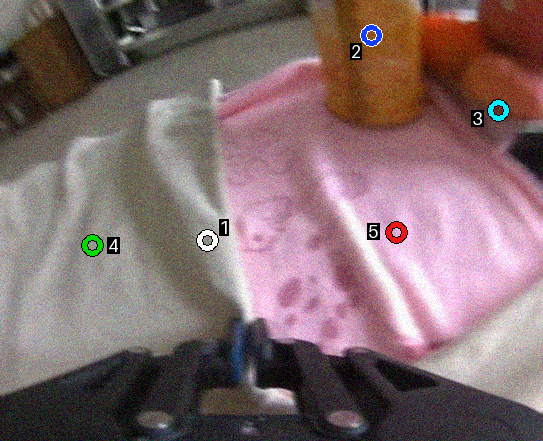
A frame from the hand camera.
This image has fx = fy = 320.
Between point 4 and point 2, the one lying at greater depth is point 4.
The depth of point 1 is 18.9 centimetres.
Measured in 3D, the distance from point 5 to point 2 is 13.2 centimetres.
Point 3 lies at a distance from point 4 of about 30.6 centimetres.
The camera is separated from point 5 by 17.4 centimetres.
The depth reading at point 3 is 17.1 centimetres.
